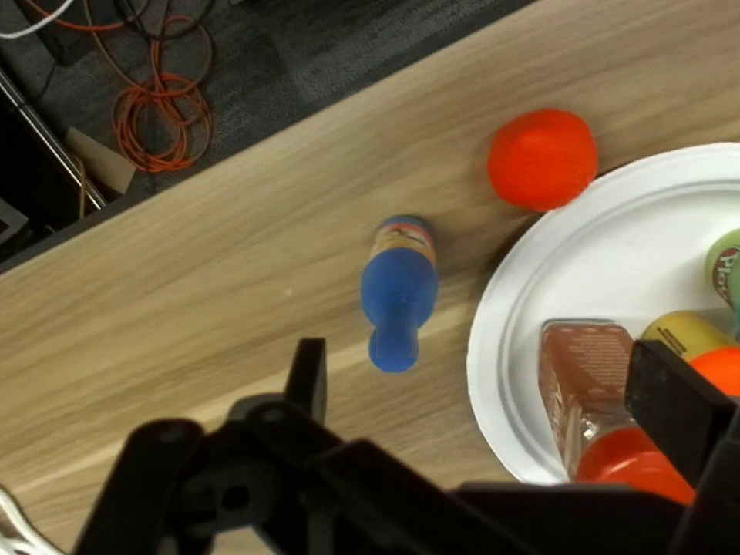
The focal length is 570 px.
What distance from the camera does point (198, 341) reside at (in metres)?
0.326

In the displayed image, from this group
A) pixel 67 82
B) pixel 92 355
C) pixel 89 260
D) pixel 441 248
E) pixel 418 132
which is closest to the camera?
pixel 418 132

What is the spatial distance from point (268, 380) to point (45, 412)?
0.147 meters

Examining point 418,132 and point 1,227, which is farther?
point 1,227

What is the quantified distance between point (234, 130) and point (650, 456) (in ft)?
4.566

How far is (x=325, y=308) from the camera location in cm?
31.1

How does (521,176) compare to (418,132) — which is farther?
(418,132)

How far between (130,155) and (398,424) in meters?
1.382

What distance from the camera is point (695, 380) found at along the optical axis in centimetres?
13.0

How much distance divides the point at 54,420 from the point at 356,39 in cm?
117.8

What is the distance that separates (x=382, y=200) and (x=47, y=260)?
18.9cm

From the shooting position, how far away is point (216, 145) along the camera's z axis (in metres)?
1.465

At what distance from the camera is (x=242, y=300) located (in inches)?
12.31

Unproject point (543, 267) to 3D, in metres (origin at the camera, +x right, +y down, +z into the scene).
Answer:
(0.086, -0.005, 0.279)

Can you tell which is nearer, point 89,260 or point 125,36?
point 89,260

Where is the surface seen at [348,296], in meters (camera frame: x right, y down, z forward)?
(-0.011, 0.010, 0.307)

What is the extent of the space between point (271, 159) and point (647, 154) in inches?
7.07

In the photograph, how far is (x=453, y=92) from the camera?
26.2cm

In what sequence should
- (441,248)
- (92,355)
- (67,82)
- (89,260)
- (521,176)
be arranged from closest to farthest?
(521,176), (441,248), (89,260), (92,355), (67,82)

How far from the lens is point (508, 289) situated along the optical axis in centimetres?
28.1

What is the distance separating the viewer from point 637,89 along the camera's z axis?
10.00 inches

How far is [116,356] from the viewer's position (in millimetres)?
334

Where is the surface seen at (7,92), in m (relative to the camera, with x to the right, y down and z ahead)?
(-0.876, -0.449, 1.376)
